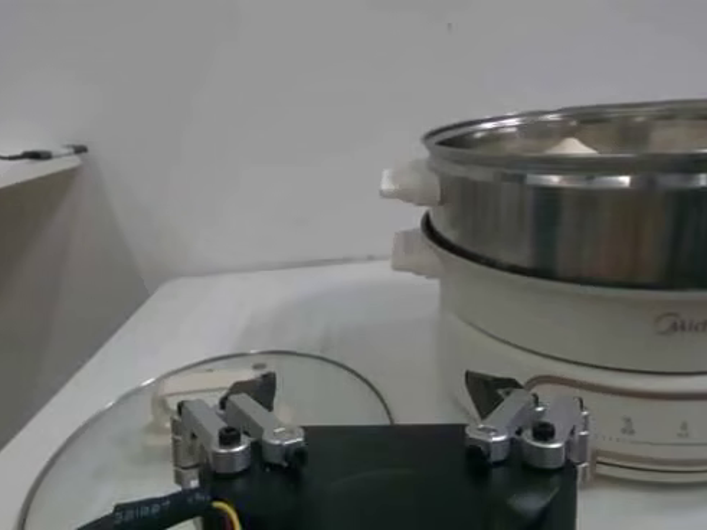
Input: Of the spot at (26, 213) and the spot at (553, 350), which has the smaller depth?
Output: the spot at (553, 350)
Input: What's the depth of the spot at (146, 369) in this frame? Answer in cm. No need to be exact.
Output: about 51 cm
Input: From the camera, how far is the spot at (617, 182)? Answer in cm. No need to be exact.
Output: about 24 cm
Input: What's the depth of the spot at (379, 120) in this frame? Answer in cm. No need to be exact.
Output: about 68 cm
